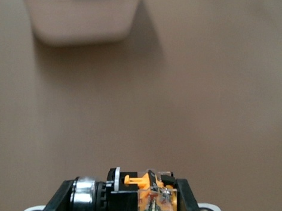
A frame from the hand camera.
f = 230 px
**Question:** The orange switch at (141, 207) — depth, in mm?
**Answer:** That's 135 millimetres.

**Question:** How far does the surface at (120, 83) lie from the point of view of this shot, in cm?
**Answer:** Roughly 43.8 centimetres.

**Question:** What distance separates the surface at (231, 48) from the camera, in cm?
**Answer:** It's about 54.4 centimetres away.

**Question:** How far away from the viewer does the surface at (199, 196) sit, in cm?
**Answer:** The surface at (199, 196) sits about 36.4 centimetres away.

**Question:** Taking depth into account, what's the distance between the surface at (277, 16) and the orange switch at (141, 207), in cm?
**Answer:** Close to 70.0 centimetres.

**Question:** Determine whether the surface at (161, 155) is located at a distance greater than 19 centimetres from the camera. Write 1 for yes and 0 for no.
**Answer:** 1

